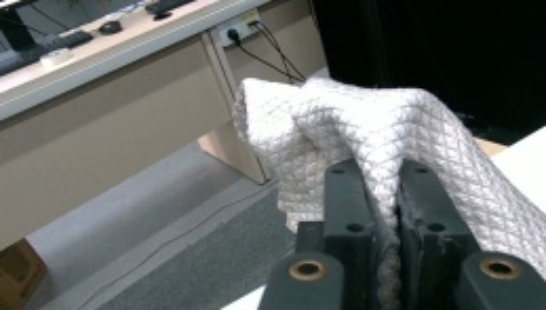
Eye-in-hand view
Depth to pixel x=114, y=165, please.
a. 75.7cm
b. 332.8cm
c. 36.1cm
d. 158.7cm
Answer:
d
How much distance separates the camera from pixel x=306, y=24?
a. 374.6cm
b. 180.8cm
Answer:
b
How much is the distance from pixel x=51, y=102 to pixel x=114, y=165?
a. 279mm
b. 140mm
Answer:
a
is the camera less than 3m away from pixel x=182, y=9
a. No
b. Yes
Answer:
b
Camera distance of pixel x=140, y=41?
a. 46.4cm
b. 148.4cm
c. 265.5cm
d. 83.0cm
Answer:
b
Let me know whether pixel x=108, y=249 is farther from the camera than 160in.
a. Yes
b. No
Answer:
b
